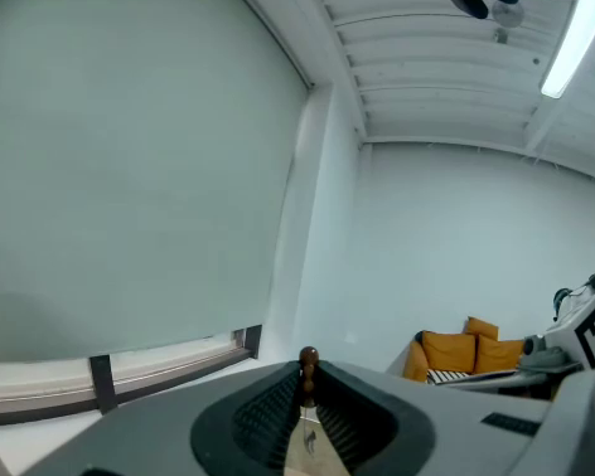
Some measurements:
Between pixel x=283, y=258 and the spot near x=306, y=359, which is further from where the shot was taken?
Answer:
pixel x=283, y=258
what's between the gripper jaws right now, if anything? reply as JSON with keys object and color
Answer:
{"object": "turned knob-ended piece", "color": "brown"}
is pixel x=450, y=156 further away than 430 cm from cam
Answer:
no
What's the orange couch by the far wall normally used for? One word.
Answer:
Sitting
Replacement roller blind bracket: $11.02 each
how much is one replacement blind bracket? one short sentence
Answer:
One replacement bracket costs $11.02.
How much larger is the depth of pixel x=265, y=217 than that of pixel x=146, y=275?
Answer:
55.9 cm
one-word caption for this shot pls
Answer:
Indoors
